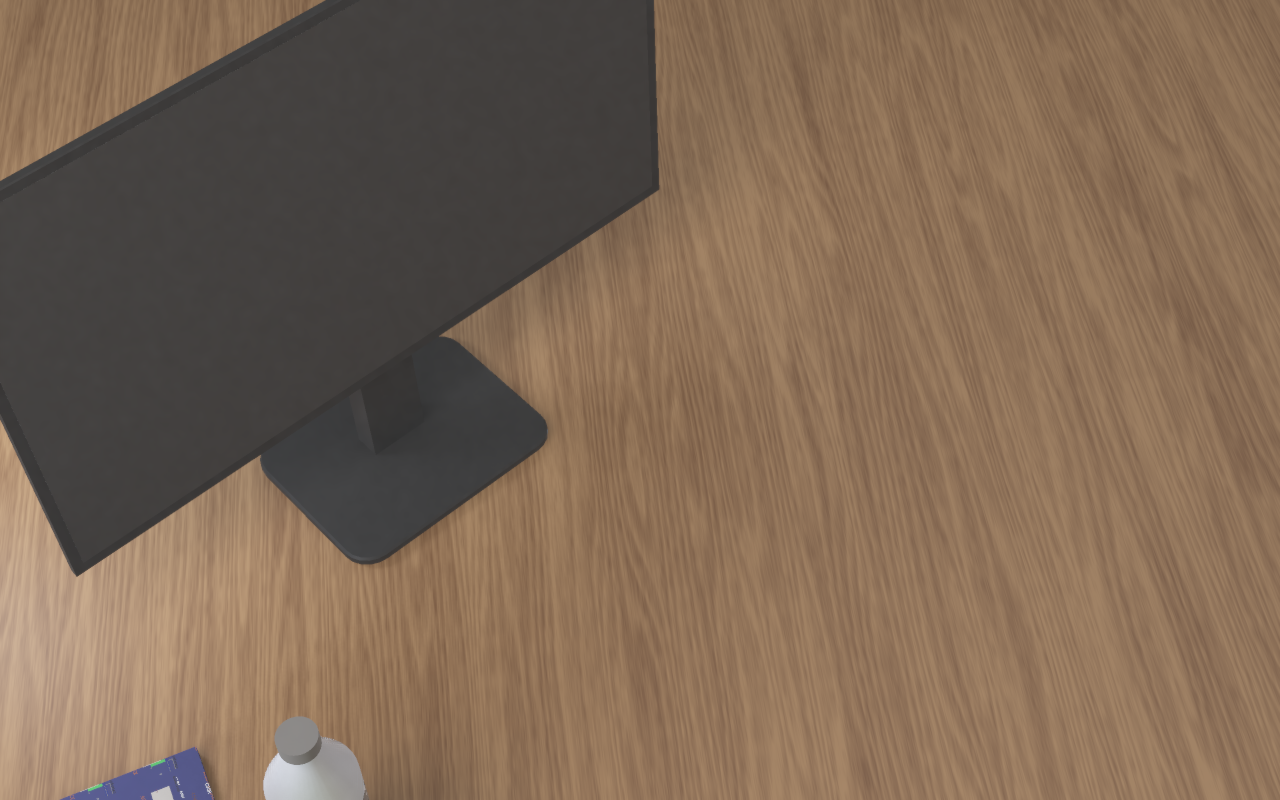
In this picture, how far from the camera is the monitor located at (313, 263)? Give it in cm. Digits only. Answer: 145
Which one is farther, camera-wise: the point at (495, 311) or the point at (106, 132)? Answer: point at (495, 311)
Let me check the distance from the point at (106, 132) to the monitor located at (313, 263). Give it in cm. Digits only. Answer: 25
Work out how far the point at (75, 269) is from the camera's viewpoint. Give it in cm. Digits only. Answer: 128
